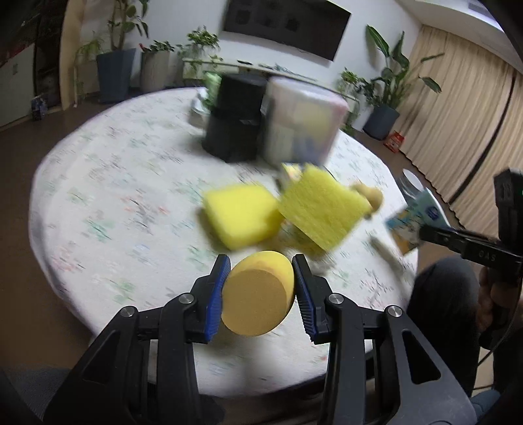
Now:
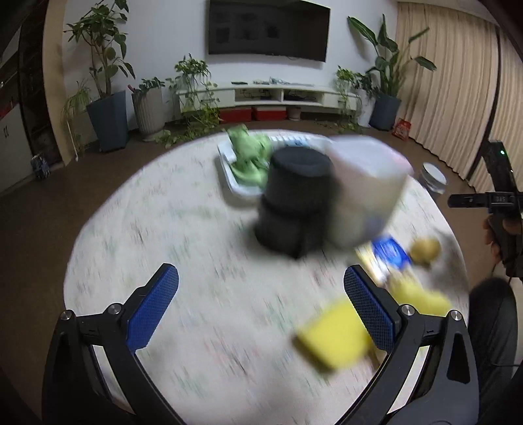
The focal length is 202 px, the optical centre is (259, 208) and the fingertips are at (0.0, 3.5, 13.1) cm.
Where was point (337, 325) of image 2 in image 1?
[241, 197]
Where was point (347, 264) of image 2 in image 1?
[275, 179]
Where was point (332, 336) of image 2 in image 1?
[231, 203]
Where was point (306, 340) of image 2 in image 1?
[207, 206]
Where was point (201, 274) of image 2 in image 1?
[147, 155]
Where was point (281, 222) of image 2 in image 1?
[218, 123]
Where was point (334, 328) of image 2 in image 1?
[237, 198]
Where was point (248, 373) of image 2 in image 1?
[147, 225]
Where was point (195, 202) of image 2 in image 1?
[165, 119]
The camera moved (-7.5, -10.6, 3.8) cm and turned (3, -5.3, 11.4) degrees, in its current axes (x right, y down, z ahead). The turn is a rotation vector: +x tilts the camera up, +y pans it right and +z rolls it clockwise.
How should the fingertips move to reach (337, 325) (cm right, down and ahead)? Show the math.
In image 1: (241, 197)
Lens distortion: too large to triangulate
Estimated depth ≈ 15.5 cm
Right of the camera ≈ 7.2 cm
Down from the camera ≈ 10.8 cm
Offset = (right, down, depth) - fingertips = (7.2, 10.8, 15.5) - (0.0, 3.5, 13.1) = (7.2, 7.3, 2.4) cm
Would closing now pinch that exact spot? no
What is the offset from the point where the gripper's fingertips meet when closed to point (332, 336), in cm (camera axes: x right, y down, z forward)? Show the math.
In image 1: (231, 203)
Lens distortion: too large to triangulate
Estimated depth ≈ 14.7 cm
Right of the camera ≈ 6.5 cm
Down from the camera ≈ 11.5 cm
Offset = (right, down, depth) - fingertips = (6.5, 11.5, 14.7) - (0.0, 3.5, 13.1) = (6.5, 8.0, 1.6) cm
Would closing now pinch that exact spot? no
